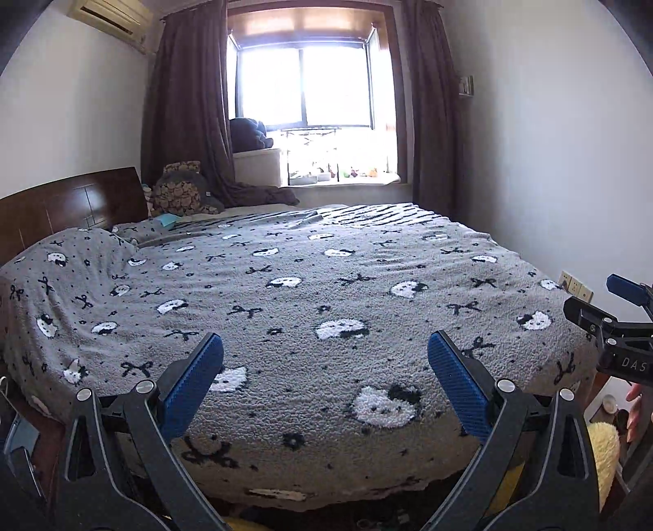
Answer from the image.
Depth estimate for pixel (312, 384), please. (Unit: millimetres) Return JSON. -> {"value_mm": 337}
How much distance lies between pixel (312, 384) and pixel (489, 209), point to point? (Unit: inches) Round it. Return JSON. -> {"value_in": 74}
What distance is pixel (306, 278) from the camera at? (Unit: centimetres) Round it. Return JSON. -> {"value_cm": 66}
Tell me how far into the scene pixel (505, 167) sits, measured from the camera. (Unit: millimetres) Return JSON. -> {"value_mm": 1337}
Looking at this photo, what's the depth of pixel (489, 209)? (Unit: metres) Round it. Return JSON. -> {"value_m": 1.60}
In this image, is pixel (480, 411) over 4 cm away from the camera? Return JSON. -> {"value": true}
